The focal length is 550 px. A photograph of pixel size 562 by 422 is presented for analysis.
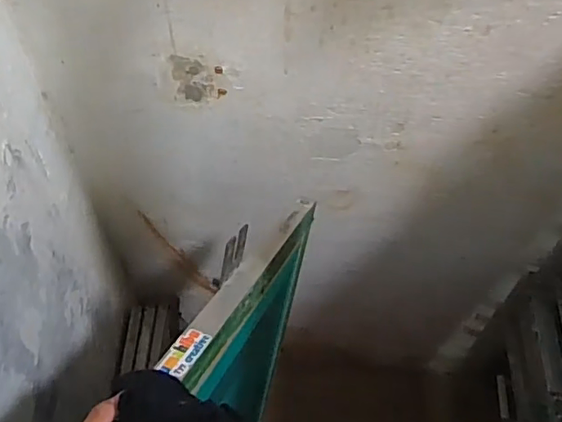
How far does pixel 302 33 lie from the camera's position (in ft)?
2.215

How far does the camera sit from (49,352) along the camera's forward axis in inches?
33.12

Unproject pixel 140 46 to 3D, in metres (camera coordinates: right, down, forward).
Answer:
(-0.181, -0.212, 0.703)

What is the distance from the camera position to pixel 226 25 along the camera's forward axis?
26.30 inches

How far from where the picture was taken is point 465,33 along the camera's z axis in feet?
2.190

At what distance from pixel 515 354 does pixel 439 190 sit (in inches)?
18.47

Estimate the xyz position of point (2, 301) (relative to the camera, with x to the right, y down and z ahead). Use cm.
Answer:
(-35.5, 11.5, 67.9)

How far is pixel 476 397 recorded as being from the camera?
168.0cm

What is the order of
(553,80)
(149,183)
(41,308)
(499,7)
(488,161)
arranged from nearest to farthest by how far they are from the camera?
1. (499,7)
2. (553,80)
3. (41,308)
4. (488,161)
5. (149,183)

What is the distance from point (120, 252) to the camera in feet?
3.876

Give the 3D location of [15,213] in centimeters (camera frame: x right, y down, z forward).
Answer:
(-35.1, 0.3, 70.9)

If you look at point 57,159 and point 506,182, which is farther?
point 506,182

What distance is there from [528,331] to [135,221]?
31.92 inches

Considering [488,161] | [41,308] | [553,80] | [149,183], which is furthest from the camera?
[149,183]

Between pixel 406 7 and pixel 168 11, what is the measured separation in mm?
277

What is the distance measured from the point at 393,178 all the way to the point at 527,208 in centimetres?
25.5

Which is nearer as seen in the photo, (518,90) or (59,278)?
(518,90)

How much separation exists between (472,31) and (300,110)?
23.9 centimetres

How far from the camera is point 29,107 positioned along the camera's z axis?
74.3 centimetres

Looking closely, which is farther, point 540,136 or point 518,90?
point 540,136

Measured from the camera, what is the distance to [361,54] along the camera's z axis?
0.700 metres

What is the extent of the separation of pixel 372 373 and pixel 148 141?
1.181 metres

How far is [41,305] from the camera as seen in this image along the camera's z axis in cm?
80.3
